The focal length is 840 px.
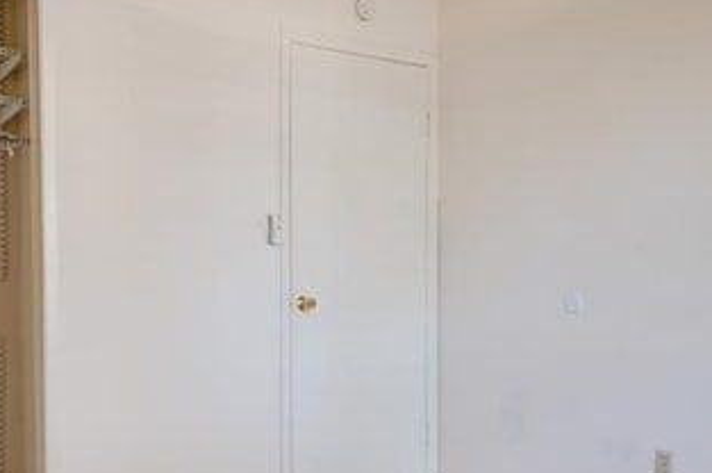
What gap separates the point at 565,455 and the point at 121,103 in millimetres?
2449

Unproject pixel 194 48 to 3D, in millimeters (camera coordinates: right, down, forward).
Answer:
(-689, -791, 3596)

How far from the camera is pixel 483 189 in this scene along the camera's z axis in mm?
4283

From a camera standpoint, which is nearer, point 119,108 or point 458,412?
point 119,108

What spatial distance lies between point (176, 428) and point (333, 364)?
0.88m

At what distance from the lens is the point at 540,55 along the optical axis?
409 centimetres

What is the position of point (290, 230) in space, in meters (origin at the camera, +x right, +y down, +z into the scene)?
(-0.31, -0.02, 3.85)

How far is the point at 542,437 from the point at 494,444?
0.92 feet

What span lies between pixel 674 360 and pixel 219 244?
1891mm

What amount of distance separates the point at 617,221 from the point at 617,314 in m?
0.39

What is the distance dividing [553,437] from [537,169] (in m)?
1.22

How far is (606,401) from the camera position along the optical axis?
373 centimetres

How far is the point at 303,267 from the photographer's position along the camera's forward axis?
3902mm

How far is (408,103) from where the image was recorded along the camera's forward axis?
4.39 m

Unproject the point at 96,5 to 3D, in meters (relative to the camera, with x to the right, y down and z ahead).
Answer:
(-1.03, -0.92, 3.33)

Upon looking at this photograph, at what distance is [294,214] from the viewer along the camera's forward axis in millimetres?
3873

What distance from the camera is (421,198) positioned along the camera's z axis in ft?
14.5

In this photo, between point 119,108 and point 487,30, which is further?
point 487,30

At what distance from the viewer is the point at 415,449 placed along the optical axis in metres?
4.32

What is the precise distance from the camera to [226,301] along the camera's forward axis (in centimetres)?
363

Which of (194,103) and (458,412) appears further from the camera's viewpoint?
(458,412)
